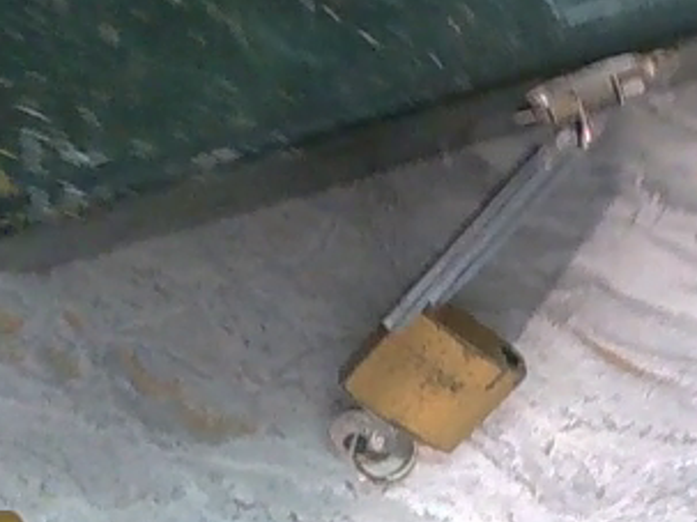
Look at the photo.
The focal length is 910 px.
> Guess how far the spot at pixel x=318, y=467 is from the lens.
I'd say 203 millimetres.
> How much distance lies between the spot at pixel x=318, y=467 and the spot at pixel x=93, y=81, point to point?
Somewhere around 112 millimetres.
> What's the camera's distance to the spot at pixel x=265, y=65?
About 117 millimetres from the camera.
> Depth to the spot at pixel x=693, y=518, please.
I'd say 199 millimetres.
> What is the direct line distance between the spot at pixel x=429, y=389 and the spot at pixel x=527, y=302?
Just about 34 millimetres.
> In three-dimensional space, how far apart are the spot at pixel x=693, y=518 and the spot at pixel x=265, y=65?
Approximately 147 millimetres.
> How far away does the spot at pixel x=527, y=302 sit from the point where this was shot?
It's roughly 201 millimetres from the lens.
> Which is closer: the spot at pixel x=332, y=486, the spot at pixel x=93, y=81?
The closer one is the spot at pixel x=93, y=81.
